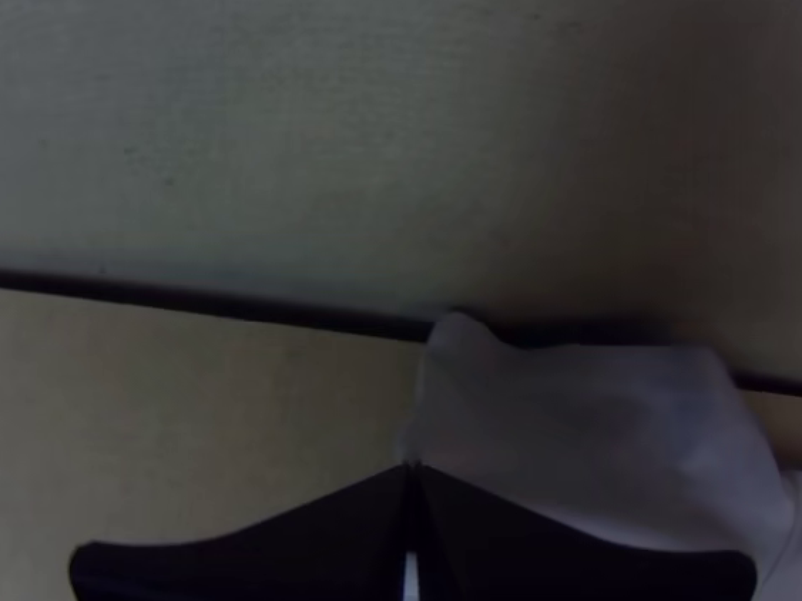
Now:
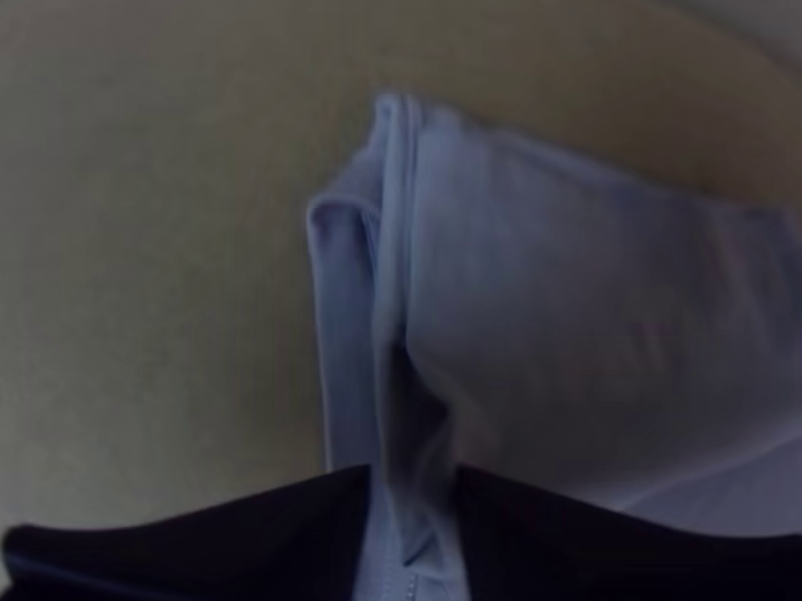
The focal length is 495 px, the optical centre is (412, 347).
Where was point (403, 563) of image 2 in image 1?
out of view
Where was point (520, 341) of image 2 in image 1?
out of view
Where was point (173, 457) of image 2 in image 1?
out of view
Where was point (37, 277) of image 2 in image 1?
out of view
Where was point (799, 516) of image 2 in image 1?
out of view
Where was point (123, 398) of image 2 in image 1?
out of view
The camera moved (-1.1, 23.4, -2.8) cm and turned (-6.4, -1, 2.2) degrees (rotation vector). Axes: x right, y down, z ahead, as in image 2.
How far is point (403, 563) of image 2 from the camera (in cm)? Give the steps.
In image 1: out of view, so can't triangulate
Estimated depth ≈ 12.8 cm
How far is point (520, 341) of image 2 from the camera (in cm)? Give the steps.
In image 1: out of view, so can't triangulate
Estimated depth ≈ 15.2 cm
